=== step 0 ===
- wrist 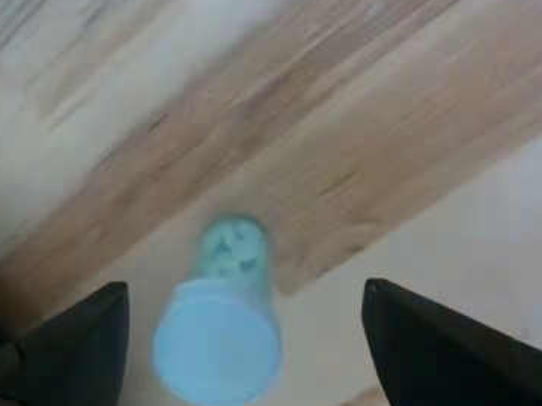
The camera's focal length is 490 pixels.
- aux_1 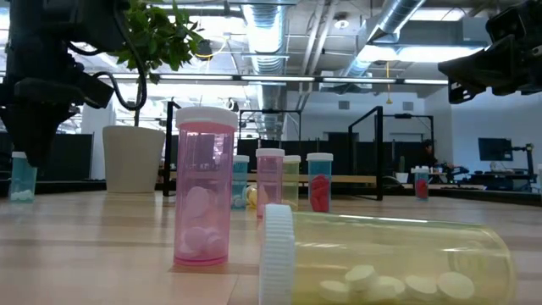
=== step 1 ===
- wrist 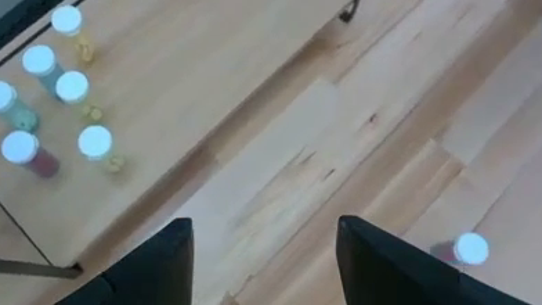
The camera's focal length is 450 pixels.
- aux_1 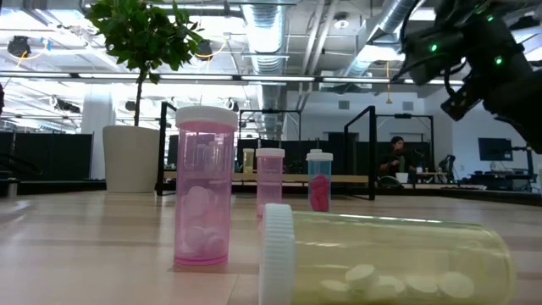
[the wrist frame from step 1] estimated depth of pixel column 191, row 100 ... 428 mm
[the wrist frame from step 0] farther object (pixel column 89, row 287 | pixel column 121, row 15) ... Pixel column 89, row 287
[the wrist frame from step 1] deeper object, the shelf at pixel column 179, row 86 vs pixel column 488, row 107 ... Pixel column 488, row 107
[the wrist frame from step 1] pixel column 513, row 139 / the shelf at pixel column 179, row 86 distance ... 353 mm
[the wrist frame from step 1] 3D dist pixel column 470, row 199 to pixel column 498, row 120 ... 95 mm
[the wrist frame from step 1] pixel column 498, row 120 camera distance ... 502 mm
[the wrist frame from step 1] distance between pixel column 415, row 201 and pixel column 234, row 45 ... 241 mm
